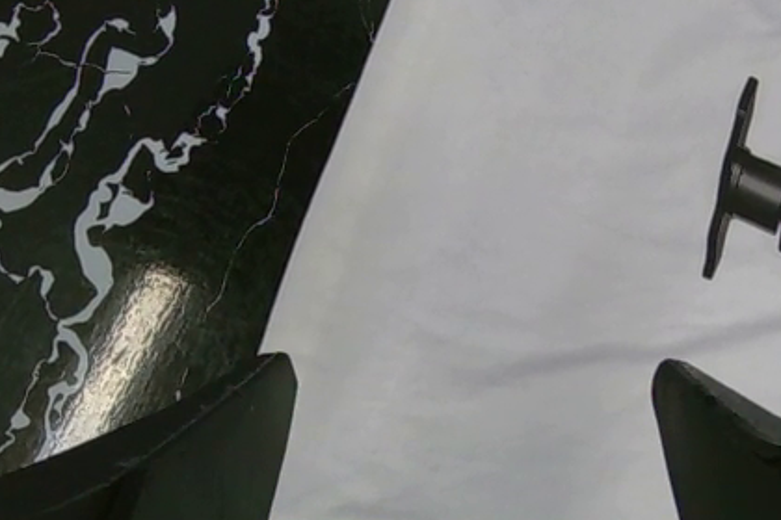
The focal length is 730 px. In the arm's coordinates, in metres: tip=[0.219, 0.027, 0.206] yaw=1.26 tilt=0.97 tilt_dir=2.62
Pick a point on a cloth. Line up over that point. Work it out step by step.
Cloth: at (493, 281)
Spot straight below the gripper: (355, 354)
Offset right in the image ≈ 0.067 m
Offset up in the image ≈ 0.036 m
Image right, in the arm's axes = (cos(yaw), sin(yaw)) = (cos(1.26), sin(1.26)) = (0.306, 0.952)
Image up, in the arm's axes = (-sin(yaw), cos(yaw)) = (-0.952, 0.306)
Move = offset right × image right + offset up × image up = 0.067 × (0.306, 0.952) + 0.036 × (-0.952, 0.306) = (-0.014, 0.075) m
New position = tip + move = (0.219, 0.027) + (-0.014, 0.075) = (0.205, 0.102) m
Distance to move = √((-0.014)² + 0.075²) = 0.076 m
Lined up before moving (within 0.02 m)? 0.076 ≥ 0.02, so no
